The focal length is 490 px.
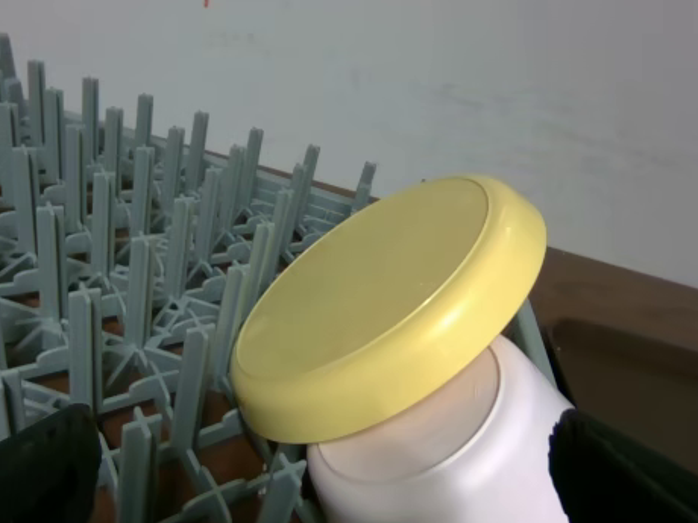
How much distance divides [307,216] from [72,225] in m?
0.219

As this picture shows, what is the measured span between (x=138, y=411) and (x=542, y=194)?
0.517 metres

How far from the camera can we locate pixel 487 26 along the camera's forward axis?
52.0 cm

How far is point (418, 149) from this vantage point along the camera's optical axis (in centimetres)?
58.6

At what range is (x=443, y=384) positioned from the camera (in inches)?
7.30

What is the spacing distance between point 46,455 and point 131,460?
0.106m

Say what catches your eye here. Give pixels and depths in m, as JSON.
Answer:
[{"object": "plate", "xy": [399, 311], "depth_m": 0.194}, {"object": "white bowl", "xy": [445, 455], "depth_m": 0.166}]

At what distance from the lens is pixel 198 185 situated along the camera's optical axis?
18.35 inches

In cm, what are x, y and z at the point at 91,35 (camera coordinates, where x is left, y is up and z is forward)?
(29.3, 25.7, 54.2)

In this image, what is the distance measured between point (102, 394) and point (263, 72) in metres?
0.417

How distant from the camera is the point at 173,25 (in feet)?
1.747

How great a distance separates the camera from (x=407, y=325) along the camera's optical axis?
0.609 ft

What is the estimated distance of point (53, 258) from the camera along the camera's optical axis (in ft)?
0.861

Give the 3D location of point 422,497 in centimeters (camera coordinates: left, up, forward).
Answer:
(-2.4, -7.8, 16.4)

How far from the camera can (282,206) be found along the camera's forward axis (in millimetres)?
421

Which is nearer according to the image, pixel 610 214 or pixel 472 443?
pixel 472 443

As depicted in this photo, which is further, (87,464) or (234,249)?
(234,249)

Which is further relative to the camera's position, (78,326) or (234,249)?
(234,249)
